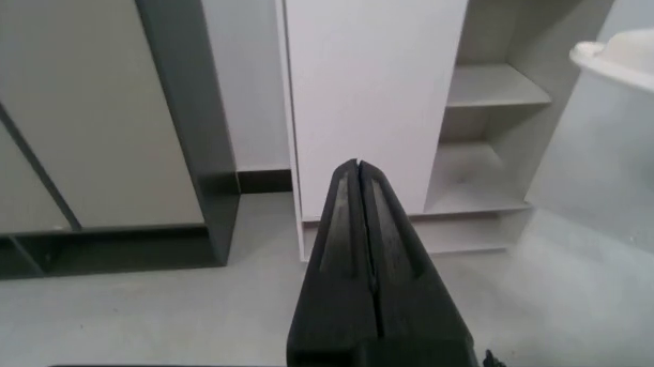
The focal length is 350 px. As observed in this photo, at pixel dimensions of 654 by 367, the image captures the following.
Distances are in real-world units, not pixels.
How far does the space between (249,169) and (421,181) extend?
468 millimetres

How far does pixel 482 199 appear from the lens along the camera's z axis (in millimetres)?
707

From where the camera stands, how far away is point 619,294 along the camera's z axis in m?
0.703

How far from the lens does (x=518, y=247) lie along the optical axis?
0.779 meters

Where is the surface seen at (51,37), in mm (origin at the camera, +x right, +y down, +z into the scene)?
(-354, -187, 451)

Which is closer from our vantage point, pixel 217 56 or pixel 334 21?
pixel 334 21

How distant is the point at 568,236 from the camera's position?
2.650 ft

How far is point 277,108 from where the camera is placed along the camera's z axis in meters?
0.818

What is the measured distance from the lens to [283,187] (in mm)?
954

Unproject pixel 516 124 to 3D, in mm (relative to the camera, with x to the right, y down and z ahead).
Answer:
(393, -122, 719)

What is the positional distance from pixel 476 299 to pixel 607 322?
24.6 cm

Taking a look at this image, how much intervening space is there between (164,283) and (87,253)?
0.185 m

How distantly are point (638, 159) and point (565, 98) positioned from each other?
0.474ft

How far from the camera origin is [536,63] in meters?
0.648

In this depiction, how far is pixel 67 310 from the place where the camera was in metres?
0.669

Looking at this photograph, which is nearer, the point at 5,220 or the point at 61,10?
the point at 61,10

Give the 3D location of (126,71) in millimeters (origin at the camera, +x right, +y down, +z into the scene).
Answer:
(-277, -155, 484)

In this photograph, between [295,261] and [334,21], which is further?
[295,261]

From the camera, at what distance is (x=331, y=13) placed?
0.458m

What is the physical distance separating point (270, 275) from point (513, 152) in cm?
57.6

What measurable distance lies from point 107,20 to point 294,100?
25.8 cm
